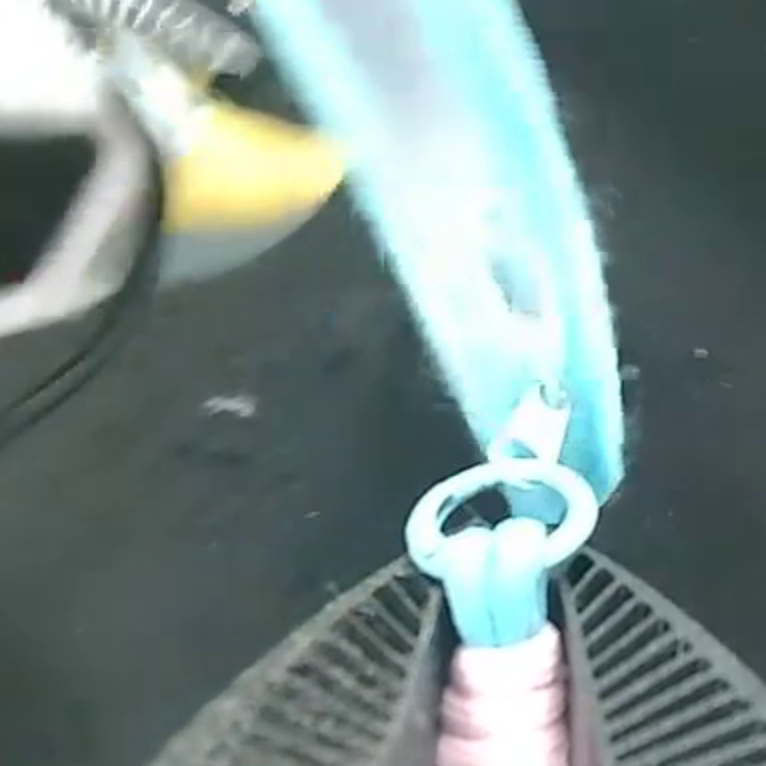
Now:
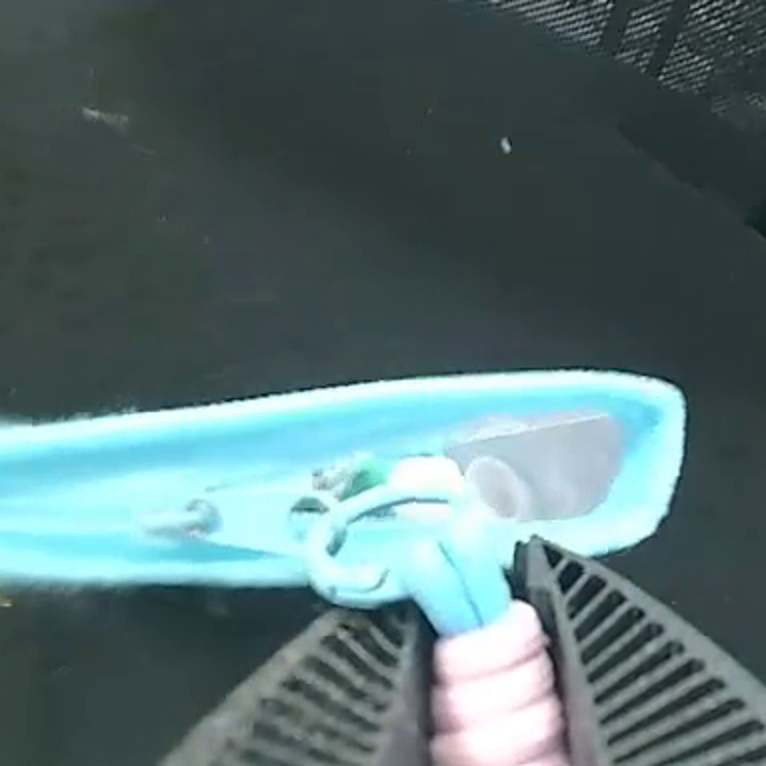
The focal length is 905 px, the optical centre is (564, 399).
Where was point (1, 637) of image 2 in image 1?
[263, 485]
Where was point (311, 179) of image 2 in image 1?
[577, 70]
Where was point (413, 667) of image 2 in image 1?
on the gripper
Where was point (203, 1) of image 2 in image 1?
out of view
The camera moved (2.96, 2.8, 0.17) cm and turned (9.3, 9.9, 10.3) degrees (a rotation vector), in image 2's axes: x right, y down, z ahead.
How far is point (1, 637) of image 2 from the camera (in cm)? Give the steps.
In image 1: (263, 485)
Lens distortion: small
With the camera's turn undone = (263, 485) rotated by (-9.3, -9.9, -10.3) degrees = (100, 724)
Parallax in x = 100 − 1 = 99 px
Pixels from centre = 100 − 564 = -464 px
Depth = (focal length × move right − pixels from centre × move ahead) ÷ parallax = (905 × 2.96 − (-464) × 0.17) ÷ 99 = (2678.8 − (-78.88)) ÷ 99 = 2757.68 ÷ 99 = 27.9 cm
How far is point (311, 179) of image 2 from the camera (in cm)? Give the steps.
In image 1: (577, 70)
Lens distortion: small
With the camera's turn undone = (577, 70) rotated by (-9.3, -9.9, -10.3) degrees = (378, 240)
Parallax in x = 378 − 311 = 67 px
Pixels from centre = 378 − 564 = -186 px
Depth = (focal length × move right − pixels from centre × move ahead) ÷ parallax = (905 × 2.96 − (-186) × 0.17) ÷ 67 = (2678.8 − (-31.62)) ÷ 67 = 2710.42 ÷ 67 = 40.5 cm
